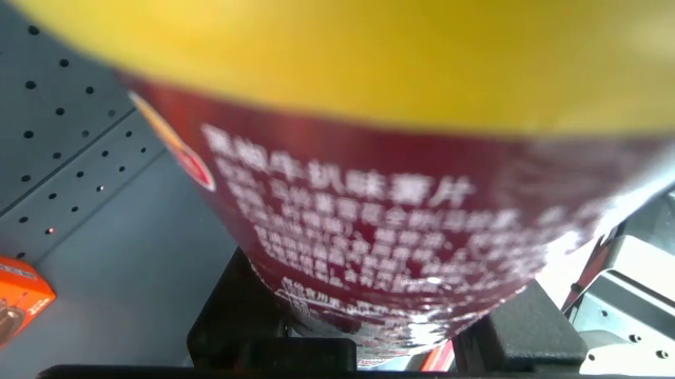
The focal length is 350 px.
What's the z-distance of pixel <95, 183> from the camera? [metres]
~0.289 metres.
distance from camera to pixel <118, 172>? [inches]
~11.7 inches.
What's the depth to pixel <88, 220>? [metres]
~0.291 metres.
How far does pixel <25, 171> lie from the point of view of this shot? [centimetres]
~24.8 centimetres.
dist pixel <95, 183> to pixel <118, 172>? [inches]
~0.8 inches.
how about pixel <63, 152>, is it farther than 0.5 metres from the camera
Nope.
